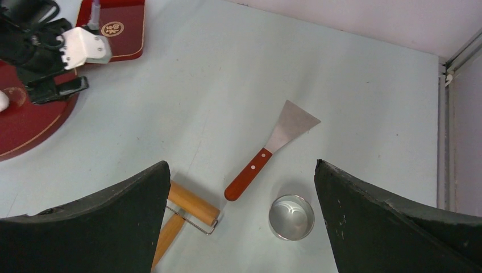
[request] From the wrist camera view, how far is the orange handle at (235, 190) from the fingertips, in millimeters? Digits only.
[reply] 267
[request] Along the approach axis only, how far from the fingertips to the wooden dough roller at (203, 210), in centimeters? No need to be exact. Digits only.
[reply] 7
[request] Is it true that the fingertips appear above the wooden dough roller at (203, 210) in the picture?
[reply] yes
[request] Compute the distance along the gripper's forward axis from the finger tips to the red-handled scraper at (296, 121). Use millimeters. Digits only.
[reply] 254
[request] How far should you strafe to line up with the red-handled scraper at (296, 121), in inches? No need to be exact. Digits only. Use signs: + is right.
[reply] 4
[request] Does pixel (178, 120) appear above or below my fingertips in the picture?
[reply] above
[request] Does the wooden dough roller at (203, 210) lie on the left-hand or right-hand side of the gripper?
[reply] left
